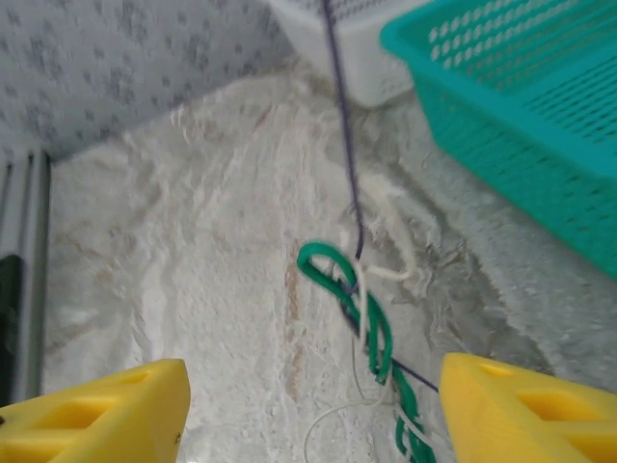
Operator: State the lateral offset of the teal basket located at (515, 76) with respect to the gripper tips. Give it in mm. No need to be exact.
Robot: Right by 190 mm
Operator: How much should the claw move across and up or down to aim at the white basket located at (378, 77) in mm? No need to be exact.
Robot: Right by 65 mm, up by 53 mm
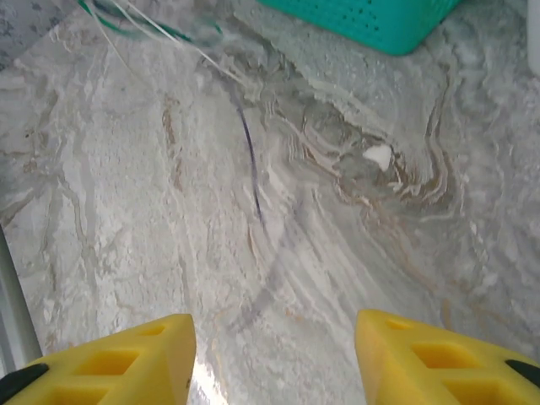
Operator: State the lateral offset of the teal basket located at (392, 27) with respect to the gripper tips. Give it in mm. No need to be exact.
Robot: Right by 90 mm
